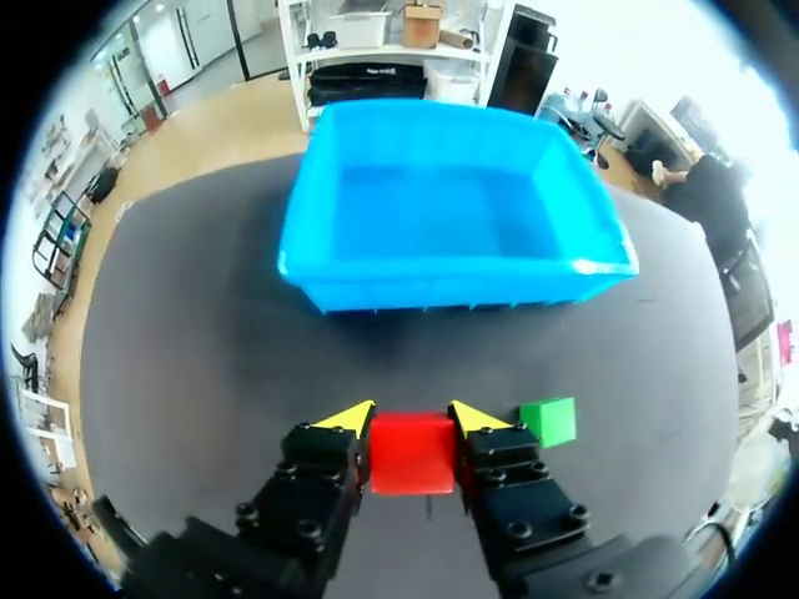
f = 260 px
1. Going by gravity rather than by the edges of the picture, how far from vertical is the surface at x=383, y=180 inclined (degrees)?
85°.
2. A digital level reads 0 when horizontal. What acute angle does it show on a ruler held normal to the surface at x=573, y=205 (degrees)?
3°.
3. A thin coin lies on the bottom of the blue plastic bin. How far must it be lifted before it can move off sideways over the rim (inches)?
2.7 inches.
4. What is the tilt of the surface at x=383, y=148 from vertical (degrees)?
7°.
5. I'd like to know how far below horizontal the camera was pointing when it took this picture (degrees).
68°.
